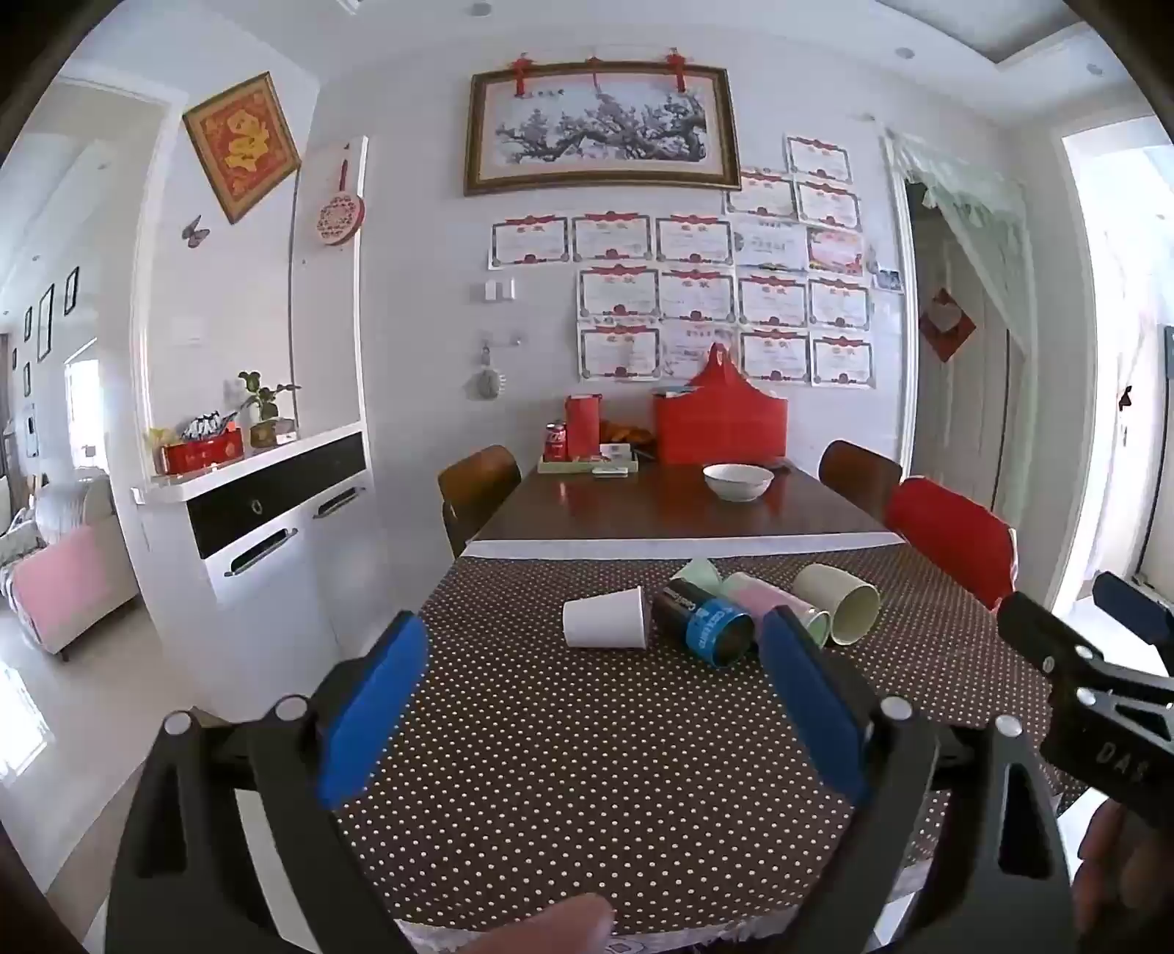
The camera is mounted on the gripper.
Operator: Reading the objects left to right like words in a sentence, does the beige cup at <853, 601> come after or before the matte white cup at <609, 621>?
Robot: after
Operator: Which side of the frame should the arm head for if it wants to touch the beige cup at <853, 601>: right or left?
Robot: right
